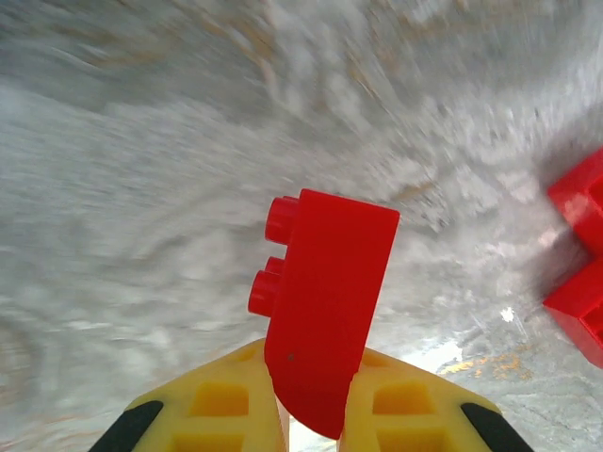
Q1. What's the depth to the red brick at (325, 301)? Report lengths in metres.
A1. Approx. 0.068 metres.

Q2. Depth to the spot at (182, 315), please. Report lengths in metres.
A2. Approx. 0.143 metres.

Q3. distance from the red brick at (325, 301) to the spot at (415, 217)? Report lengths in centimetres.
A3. Approx. 8.5 centimetres.

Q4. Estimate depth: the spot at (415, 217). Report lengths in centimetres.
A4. Approx. 14.2 centimetres.

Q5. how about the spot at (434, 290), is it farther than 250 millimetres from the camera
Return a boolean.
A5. False

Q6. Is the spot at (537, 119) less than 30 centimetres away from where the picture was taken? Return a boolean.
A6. True

